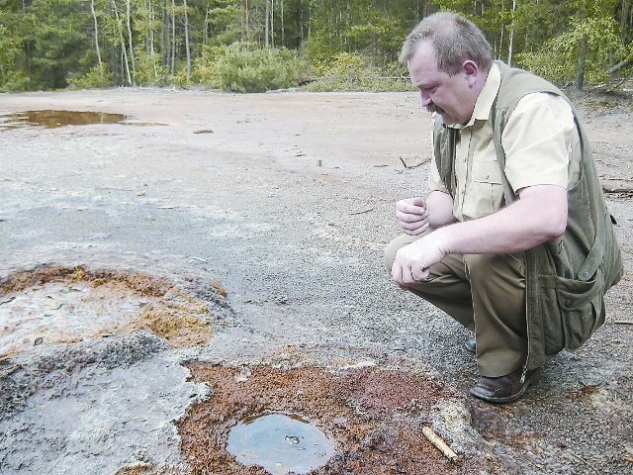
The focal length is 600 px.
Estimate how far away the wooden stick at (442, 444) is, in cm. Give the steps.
Endpoints: (422, 427), (459, 461)
Actual span ~ 15.9 cm
Apparent span = sqrt((459 - 422)**2 + (461 - 427)**2) = 50 px
Depth = focal length * actual span / apparent span = 600 * 15.9 / 50 = 190.8 cm
